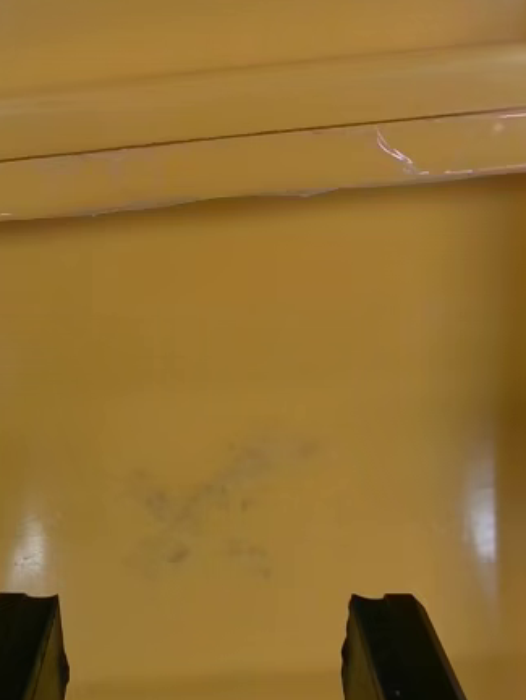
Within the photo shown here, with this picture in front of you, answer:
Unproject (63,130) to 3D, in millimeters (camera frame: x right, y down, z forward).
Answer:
(-51, -57, 157)

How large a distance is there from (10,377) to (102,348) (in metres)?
0.040

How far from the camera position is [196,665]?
30.4 centimetres

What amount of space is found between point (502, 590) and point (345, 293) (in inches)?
6.20

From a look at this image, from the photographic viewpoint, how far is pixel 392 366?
25.7 centimetres

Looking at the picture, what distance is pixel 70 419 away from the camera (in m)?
0.257

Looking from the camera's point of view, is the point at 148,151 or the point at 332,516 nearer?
the point at 148,151

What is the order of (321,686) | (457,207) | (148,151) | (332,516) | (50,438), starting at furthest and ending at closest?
(321,686) > (332,516) > (50,438) > (457,207) > (148,151)

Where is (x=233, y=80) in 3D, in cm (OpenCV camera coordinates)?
(-0.7, -6.9, 15.8)

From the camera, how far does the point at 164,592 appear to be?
0.289 m

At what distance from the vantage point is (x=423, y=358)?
25.7 centimetres

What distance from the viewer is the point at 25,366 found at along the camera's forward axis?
0.811 ft

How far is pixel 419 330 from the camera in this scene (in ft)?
0.828

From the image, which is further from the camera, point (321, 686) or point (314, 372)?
point (321, 686)

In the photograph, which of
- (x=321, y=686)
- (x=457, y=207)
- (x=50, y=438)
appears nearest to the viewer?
(x=457, y=207)

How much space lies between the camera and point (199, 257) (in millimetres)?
236

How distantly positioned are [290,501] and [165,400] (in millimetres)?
70

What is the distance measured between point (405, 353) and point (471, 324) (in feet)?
0.090

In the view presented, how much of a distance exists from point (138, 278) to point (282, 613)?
16.6 centimetres

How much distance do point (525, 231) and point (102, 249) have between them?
0.157m

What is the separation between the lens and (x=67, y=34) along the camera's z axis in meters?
0.205

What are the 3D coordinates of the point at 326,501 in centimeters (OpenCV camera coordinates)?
(2.6, 6.4, 27.7)
